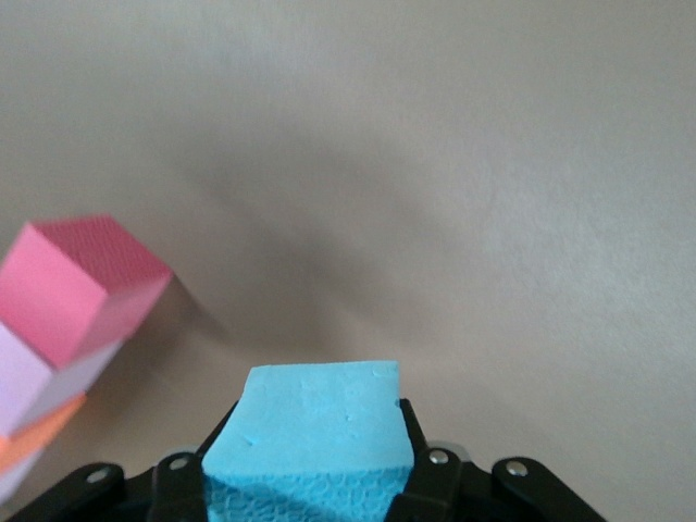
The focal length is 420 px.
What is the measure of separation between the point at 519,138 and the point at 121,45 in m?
0.244

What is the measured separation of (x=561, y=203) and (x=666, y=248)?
60 millimetres

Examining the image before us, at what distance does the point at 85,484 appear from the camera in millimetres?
101

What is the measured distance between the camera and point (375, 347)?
26.1cm

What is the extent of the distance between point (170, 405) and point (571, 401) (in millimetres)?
262

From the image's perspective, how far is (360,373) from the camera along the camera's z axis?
0.495 ft

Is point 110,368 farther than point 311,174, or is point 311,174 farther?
point 110,368

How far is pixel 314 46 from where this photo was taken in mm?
237

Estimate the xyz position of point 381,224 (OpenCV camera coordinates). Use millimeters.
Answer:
(18, -22, 248)

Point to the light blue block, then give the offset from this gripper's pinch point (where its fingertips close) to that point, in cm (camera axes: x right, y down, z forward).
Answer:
(310, 436), offset (0.0, -1.2, -4.7)

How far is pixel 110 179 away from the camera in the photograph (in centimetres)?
27.3

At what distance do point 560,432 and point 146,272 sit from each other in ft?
0.887

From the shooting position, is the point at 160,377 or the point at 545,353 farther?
the point at 160,377

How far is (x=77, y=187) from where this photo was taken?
27.8 cm

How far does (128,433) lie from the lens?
30.5cm

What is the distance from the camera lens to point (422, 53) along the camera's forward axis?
22.9 centimetres

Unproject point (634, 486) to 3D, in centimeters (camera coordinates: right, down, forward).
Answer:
(17.0, 13.4, 24.9)

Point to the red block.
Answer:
(82,283)

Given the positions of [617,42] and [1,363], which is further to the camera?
[1,363]
